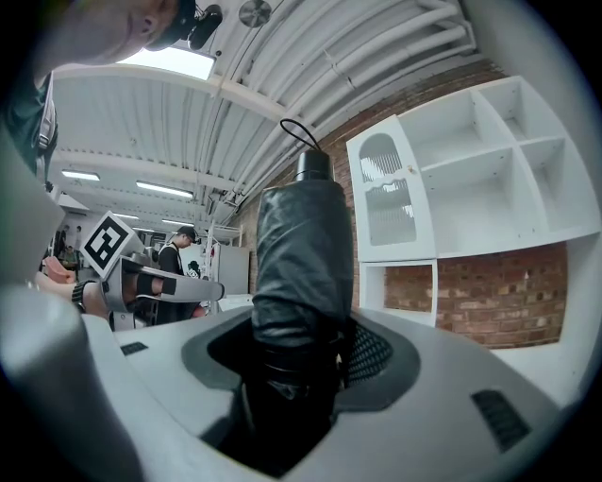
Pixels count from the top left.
Of the umbrella seen at 301,249 and the spot at 199,206, the lower depth value goes to the umbrella seen at 301,249.
Of the spot at 254,248 and the spot at 360,232, the lower depth value goes to the spot at 360,232.
Of the spot at 238,118 and the spot at 312,273, the lower depth value goes to the spot at 312,273.
Of the spot at 241,227 and the spot at 213,118, the lower depth value goes to the spot at 213,118.
The actual distance between the spot at 360,232 and the umbrella seen at 301,249 is close to 0.6 m.
The segment joining the spot at 312,273 and the spot at 199,206 has a length of 4.6 m.
